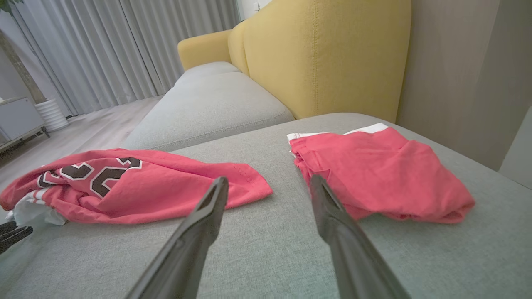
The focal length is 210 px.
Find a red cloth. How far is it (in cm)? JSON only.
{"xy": [387, 175], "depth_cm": 20.1}
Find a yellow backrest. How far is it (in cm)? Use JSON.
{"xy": [324, 51], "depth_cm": 50.8}
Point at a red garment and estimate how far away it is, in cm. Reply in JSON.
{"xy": [158, 191], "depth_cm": 23.6}
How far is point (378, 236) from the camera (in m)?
0.186
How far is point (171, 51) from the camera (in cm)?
304.5
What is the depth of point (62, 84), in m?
2.877
